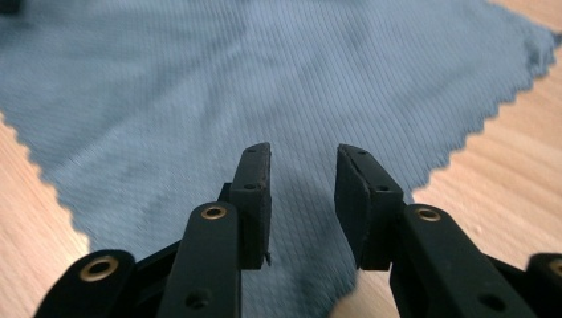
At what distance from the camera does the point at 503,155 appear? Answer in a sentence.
In this image, the depth of the point at 503,155 is roughly 12.6 cm.

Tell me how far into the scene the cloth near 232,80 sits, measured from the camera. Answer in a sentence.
The camera is separated from the cloth near 232,80 by 14.5 cm.

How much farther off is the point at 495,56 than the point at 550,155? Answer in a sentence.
Measured from the camera, the point at 495,56 sits behind the point at 550,155 by 2.7 cm.

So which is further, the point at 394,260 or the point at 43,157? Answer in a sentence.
Comparing the point at 394,260 with the point at 43,157, the object at greater depth is the point at 43,157.

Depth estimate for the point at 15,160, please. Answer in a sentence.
From the viewpoint of this photo, the point at 15,160 is 12.5 cm away.

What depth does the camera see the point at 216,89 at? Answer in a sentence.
The z-distance from the camera to the point at 216,89 is 14.3 cm.

